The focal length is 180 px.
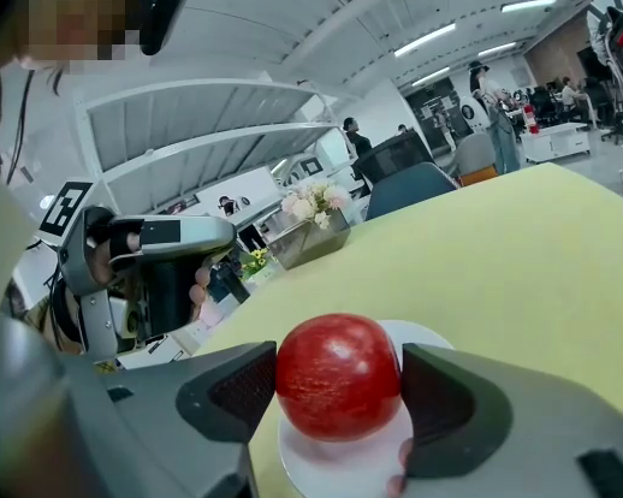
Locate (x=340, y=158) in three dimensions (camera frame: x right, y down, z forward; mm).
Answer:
(841, -2767, 5133)

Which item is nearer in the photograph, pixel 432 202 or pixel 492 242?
pixel 492 242

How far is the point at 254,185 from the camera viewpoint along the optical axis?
4288mm

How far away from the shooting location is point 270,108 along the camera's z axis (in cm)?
151.3

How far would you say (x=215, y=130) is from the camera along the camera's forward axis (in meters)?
1.372

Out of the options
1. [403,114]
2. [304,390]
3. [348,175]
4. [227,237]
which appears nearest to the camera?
[304,390]

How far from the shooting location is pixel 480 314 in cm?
11.1

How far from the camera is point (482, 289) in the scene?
0.128 meters

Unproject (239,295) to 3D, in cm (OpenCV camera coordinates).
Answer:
(-34.9, 22.0, 84.3)

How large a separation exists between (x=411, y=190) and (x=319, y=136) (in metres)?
1.577

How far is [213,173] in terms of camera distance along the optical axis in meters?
1.254

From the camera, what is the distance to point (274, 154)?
163.5cm

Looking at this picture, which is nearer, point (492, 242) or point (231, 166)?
point (492, 242)

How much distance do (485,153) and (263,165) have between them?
1.931 meters

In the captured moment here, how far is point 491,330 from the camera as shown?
9.4 centimetres

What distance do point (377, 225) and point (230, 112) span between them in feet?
5.151

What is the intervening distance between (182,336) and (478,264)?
1.029 metres

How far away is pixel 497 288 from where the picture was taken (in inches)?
4.58

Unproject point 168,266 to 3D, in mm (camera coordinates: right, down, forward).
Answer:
(-129, 14, 144)

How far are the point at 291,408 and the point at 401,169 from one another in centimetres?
118.9

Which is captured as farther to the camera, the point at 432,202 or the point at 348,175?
the point at 348,175

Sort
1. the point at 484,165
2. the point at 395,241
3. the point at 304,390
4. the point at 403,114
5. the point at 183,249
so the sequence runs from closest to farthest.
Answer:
the point at 304,390
the point at 183,249
the point at 395,241
the point at 484,165
the point at 403,114

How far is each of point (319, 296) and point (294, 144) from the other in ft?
5.776
